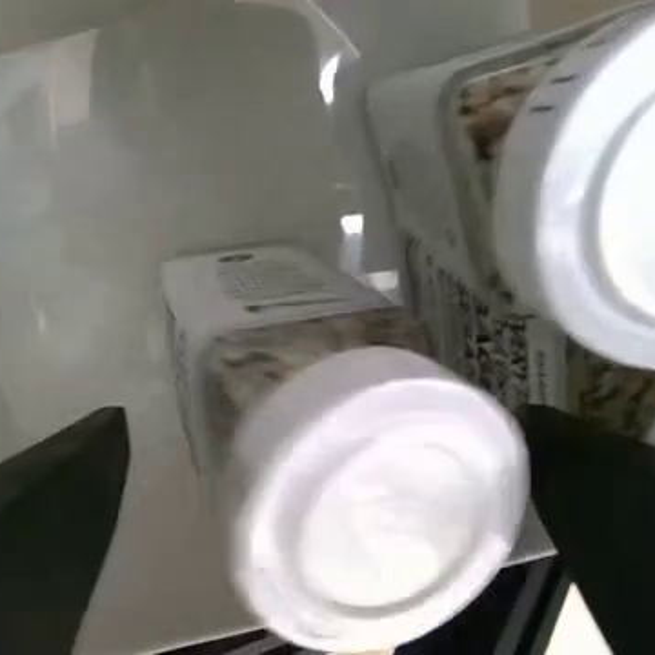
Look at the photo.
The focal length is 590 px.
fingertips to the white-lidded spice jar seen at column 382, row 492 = 31 mm
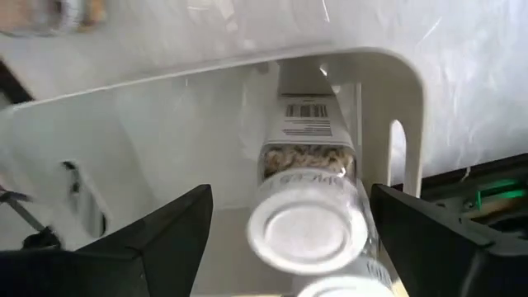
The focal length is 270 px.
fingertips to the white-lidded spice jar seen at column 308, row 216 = 16 mm
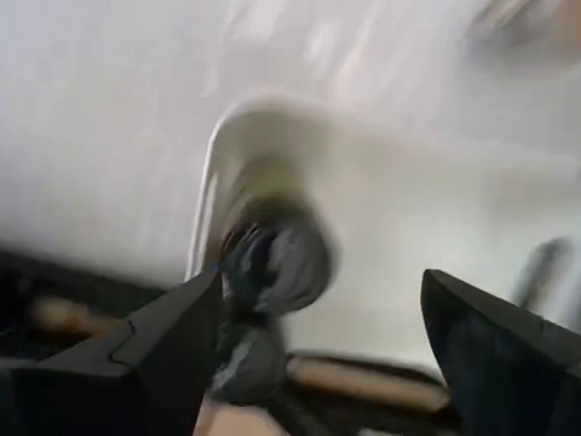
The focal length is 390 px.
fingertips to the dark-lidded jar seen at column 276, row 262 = 91 mm
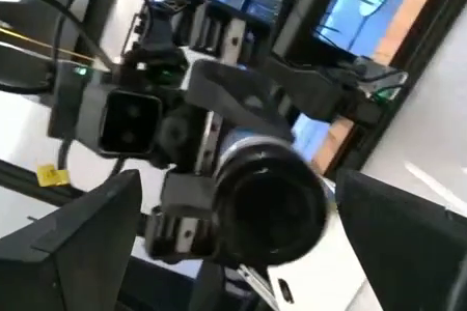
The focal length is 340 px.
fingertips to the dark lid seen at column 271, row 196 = 24 mm
